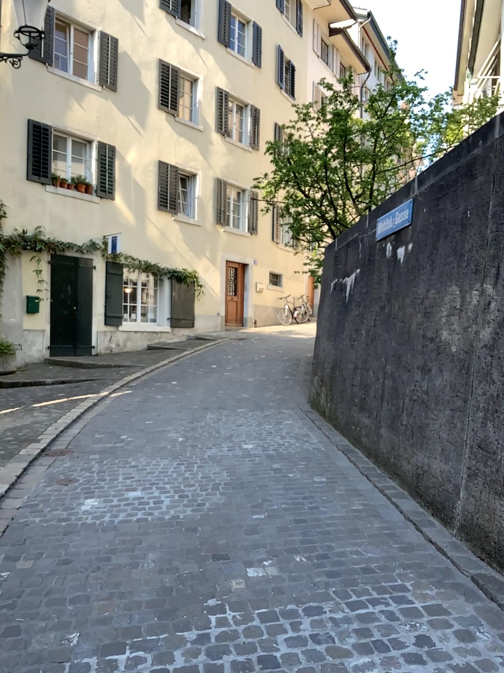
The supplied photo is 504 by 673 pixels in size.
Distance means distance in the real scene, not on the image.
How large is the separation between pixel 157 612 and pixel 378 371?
2.97 metres

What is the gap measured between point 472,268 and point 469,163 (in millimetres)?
679

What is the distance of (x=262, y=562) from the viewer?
115 inches

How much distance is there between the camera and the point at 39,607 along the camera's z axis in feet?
8.25

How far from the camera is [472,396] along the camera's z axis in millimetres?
3230

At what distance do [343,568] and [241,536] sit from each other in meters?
0.66

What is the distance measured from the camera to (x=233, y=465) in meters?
4.69

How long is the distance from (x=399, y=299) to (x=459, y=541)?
2.02m

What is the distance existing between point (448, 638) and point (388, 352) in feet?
8.65

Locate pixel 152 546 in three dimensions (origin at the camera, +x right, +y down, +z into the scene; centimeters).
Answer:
(-56, 117, 312)

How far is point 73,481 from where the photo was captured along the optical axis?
426cm

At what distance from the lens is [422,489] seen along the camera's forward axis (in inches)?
146

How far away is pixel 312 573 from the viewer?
2816mm

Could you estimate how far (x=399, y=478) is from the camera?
4.14 metres

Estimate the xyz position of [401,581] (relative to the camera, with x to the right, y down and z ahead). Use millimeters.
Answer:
(722, 1197, 2738)

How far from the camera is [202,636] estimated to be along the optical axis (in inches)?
89.7

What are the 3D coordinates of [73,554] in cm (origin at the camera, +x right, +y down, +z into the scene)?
(-97, 118, 303)

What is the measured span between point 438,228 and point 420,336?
770mm
